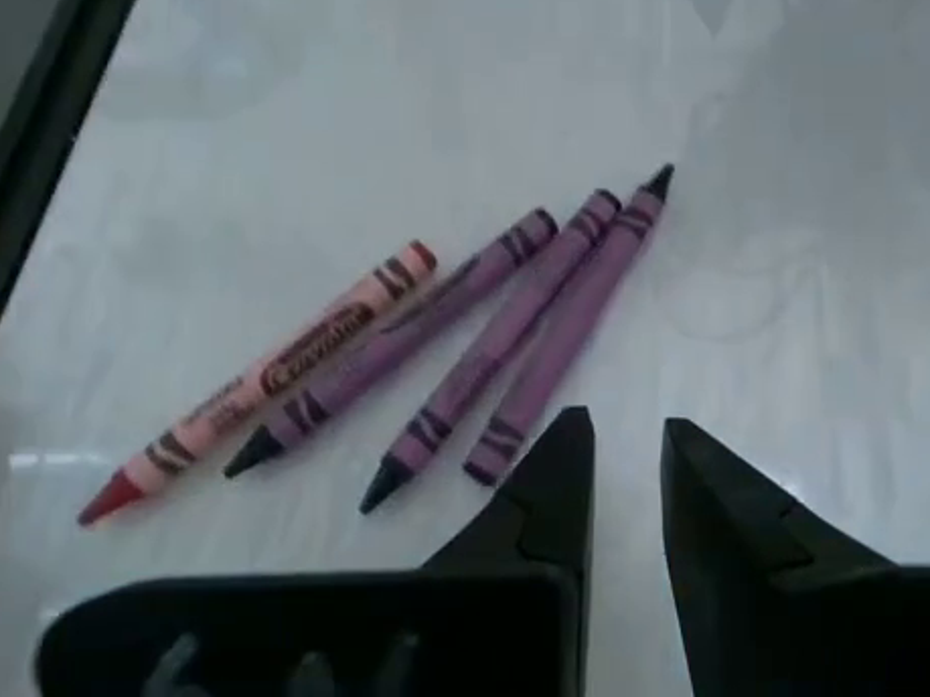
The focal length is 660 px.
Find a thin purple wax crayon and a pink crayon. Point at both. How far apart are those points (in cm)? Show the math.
Thin purple wax crayon: pixel (572, 321), depth ≈ 16.6 cm
Pink crayon: pixel (396, 278), depth ≈ 16.9 cm
Gap in the image plane ≈ 4.7 cm
Depth gap = 16.9 − 16.6 = 0.3 cm
Total distance = √(gap in the image plane² + depth gap²) = √(4.7² + 0.3²) = 4.7 cm
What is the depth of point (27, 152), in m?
0.20
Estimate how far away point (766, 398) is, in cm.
18.0
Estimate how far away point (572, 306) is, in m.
0.17
